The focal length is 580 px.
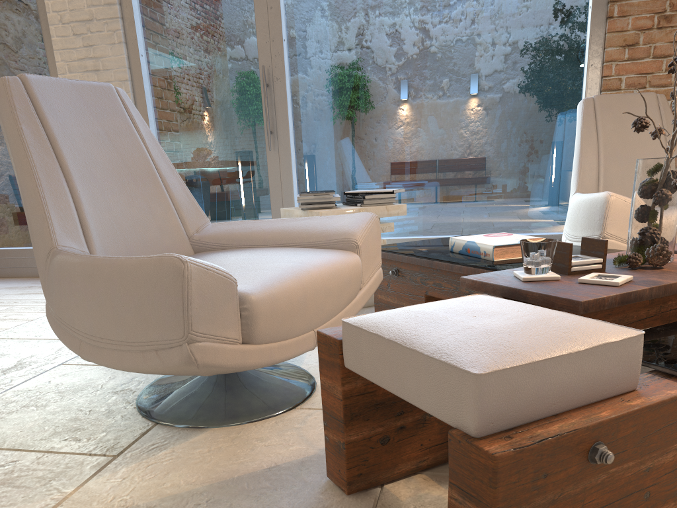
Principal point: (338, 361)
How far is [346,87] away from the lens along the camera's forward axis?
3705 mm

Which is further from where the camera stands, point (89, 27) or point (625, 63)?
point (89, 27)

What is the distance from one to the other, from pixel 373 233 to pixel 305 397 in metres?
0.61

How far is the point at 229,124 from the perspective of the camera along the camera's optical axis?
12.9 feet

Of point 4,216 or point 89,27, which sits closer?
point 89,27

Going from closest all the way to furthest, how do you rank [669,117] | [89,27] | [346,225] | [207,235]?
[346,225], [207,235], [669,117], [89,27]

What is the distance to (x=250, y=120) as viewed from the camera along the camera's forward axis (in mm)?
3901

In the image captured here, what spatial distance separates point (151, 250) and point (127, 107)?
511 mm

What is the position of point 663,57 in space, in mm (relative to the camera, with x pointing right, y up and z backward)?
(1811, 1695, -3213)

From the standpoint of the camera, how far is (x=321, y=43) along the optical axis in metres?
3.66

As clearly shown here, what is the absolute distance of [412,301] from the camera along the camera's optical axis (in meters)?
2.40

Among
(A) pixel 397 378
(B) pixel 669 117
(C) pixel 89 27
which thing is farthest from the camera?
(C) pixel 89 27

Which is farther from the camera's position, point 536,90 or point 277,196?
point 277,196

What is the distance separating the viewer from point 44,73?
13.5 ft

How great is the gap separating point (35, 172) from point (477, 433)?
4.87 feet

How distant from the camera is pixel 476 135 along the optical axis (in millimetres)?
3632

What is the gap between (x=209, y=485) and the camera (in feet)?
4.36

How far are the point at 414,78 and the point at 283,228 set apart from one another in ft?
7.05

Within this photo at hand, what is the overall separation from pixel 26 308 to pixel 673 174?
10.9ft

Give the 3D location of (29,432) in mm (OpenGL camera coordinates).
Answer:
(-897, -205, -1673)

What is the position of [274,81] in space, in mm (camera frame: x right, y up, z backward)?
(-417, 1810, -3731)

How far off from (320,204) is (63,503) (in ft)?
6.44

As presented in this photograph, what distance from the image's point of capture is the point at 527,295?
4.43 feet
